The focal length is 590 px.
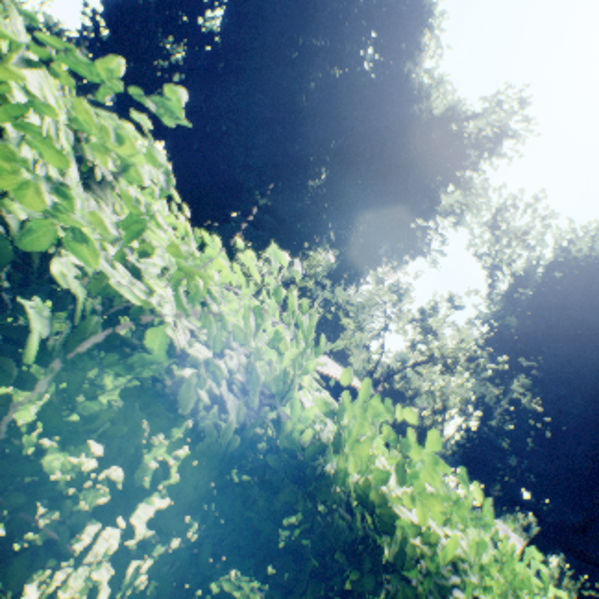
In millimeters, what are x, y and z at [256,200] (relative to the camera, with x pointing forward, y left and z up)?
(40508, 2910, 6776)

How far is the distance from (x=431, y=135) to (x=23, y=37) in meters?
31.8

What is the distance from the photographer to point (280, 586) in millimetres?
1530

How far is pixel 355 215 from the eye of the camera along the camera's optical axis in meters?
41.5

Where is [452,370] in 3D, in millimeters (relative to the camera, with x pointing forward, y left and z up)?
(60345, -15758, -7281)

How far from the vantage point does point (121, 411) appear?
1181 mm

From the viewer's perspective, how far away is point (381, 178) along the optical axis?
1357 inches

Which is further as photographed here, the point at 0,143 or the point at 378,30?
the point at 378,30

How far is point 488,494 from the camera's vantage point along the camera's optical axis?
59.8 m

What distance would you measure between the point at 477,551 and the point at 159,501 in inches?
248

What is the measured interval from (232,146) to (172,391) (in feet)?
124

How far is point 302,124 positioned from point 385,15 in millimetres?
8004

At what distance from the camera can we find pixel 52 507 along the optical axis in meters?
1.17

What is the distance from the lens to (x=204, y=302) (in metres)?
2.32

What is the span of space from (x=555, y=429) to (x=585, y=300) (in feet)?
19.9

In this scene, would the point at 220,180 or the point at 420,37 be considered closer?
the point at 420,37

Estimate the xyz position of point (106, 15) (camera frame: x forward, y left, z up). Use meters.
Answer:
(35.84, 11.51, 17.01)

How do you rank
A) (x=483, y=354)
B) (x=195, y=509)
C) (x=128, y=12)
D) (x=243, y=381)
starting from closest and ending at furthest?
(x=195, y=509)
(x=243, y=381)
(x=483, y=354)
(x=128, y=12)

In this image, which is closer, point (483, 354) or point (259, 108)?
point (483, 354)

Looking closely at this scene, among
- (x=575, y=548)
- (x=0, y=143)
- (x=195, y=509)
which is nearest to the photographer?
(x=0, y=143)

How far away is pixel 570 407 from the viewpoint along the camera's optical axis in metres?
23.3

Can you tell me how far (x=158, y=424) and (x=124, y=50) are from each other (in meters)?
38.6

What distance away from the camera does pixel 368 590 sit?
5.28 ft
